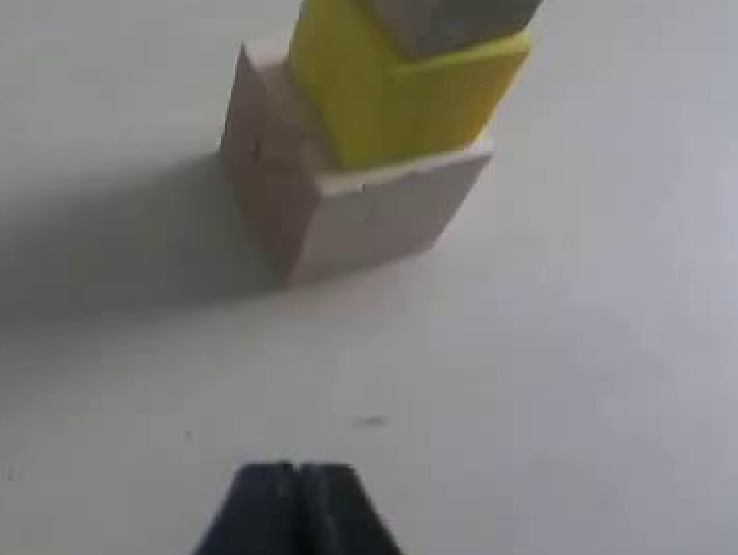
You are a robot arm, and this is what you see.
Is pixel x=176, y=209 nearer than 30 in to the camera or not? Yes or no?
Yes
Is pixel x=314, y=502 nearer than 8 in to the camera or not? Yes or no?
Yes
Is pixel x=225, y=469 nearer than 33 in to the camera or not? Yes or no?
Yes
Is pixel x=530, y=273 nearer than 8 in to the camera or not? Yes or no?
No
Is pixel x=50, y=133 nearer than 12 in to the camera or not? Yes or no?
No
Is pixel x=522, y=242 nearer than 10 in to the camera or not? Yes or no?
No
